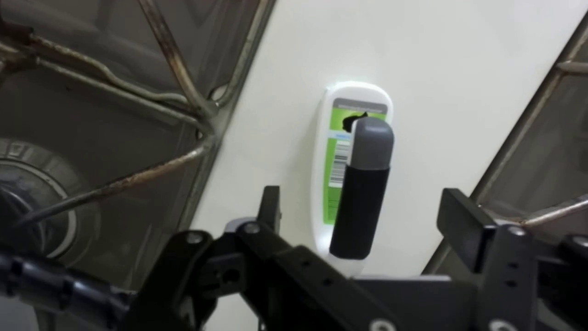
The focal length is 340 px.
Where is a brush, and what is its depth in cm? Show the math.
Pixel: (356, 177)
Endpoints: (354, 259), (370, 116)
Size in the image = sqrt((370 - 354)^2 + (259 - 116)^2) = 144 px
Real size ≈ 6.6 cm
Depth = focal length * real size / size in the image = 340 * 6.6 / 144 = 15.6 cm
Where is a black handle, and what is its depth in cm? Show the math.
Pixel: (361, 204)
Endpoints: (349, 259), (376, 118)
Size in the image = sqrt((376 - 349)^2 + (259 - 118)^2) = 144 px
Real size ≈ 6.6 cm
Depth = focal length * real size / size in the image = 340 * 6.6 / 144 = 15.6 cm
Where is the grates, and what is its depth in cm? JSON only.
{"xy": [175, 58], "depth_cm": 15.6}
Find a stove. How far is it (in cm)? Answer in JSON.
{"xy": [436, 74], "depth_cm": 20.1}
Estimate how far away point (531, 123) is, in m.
0.215
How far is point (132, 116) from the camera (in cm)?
21.2
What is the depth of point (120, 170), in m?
0.225
